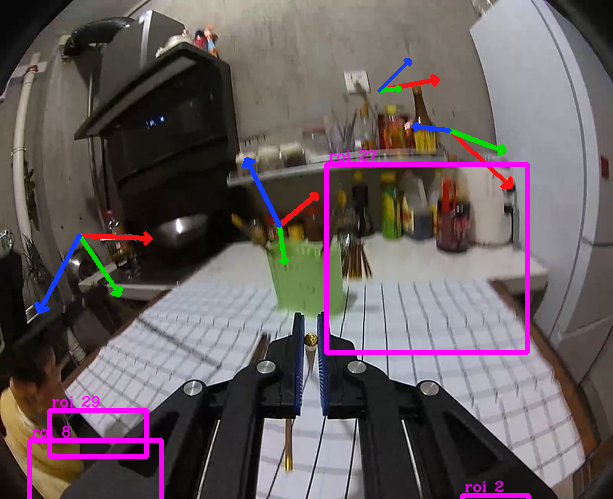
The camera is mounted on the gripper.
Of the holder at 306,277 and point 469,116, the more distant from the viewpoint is point 469,116.
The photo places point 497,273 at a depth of 0.487 metres.
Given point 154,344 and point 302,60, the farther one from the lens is point 302,60.
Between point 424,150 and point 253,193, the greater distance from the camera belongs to point 253,193.
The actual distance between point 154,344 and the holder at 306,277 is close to 0.368 metres.
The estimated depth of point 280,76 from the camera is 0.729 metres.
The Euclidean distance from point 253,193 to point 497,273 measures 0.936 metres.
